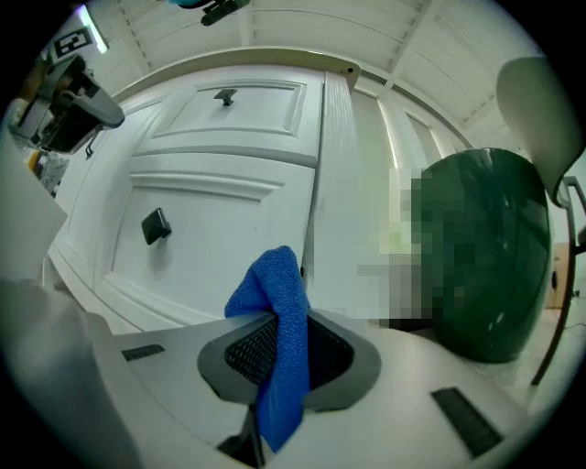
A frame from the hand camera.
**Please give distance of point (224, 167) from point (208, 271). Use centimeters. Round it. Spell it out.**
Eleven centimetres

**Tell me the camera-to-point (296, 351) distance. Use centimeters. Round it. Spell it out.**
Eight centimetres

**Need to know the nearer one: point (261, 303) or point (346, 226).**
Point (261, 303)

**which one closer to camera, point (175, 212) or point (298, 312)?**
Point (298, 312)

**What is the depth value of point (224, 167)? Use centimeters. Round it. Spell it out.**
Thirteen centimetres

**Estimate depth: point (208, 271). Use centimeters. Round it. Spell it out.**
Twelve centimetres

